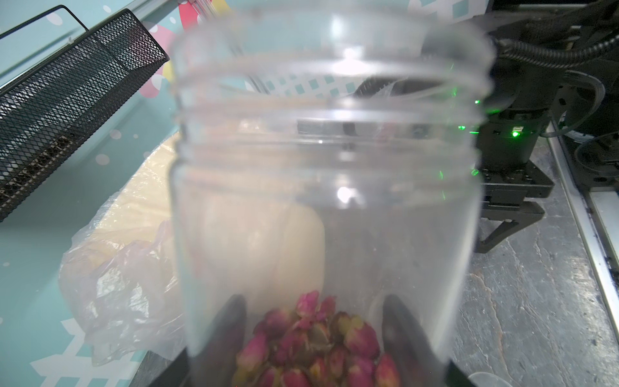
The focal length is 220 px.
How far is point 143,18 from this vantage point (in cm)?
51.8

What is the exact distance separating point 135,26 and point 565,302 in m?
0.71

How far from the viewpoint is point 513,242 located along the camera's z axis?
0.916ft

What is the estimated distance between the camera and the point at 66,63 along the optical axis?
39.6cm

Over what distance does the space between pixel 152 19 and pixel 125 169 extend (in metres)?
0.36

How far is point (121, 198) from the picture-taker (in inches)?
11.39

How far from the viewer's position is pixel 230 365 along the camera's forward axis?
8.1 centimetres

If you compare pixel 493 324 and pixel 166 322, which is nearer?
pixel 166 322

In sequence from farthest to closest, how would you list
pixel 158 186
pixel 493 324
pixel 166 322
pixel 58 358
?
pixel 58 358
pixel 158 186
pixel 493 324
pixel 166 322

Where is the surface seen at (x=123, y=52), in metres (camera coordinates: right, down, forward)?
(-0.385, -0.259, 0.440)

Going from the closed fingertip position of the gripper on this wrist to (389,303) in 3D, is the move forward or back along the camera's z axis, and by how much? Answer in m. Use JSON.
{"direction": "forward", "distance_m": 0.106}

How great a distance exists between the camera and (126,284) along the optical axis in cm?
14.7

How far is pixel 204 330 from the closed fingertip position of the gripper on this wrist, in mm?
120

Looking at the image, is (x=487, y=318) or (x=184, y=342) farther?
(x=487, y=318)

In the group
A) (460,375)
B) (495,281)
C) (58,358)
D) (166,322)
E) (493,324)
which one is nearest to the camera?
(460,375)

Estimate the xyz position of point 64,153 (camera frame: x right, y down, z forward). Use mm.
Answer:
(-344, -45, 299)

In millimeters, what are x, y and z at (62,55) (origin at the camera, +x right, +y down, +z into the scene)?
(-455, -225, 393)

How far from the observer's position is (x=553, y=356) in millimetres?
214

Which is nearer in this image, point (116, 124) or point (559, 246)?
point (559, 246)

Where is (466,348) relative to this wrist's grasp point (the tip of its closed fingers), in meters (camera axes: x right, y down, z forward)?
(0.175, 0.120, 0.150)

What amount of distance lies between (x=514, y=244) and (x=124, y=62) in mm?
755

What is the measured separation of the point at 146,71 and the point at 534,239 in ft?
2.13

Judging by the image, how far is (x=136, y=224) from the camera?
28.7cm

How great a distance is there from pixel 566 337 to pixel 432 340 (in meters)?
0.12

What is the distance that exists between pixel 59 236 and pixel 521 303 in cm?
73.5

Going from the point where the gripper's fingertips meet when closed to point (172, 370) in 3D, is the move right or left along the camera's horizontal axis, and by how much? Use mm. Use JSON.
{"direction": "left", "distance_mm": 37}

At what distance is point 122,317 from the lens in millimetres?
143
